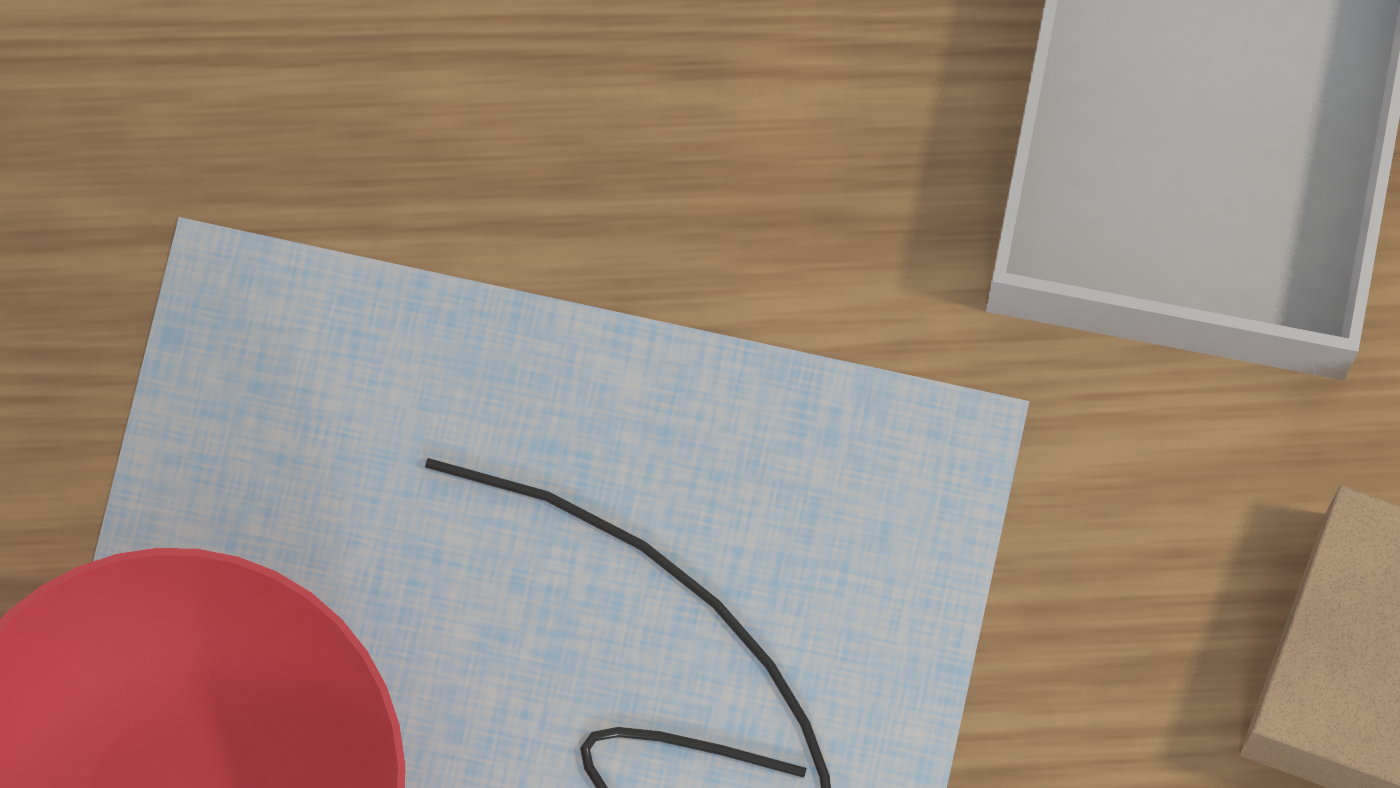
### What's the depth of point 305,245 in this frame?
~2.49 m

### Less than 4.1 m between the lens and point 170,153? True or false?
true

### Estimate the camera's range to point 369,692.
~2.39 m

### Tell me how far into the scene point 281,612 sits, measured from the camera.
~2.41 m

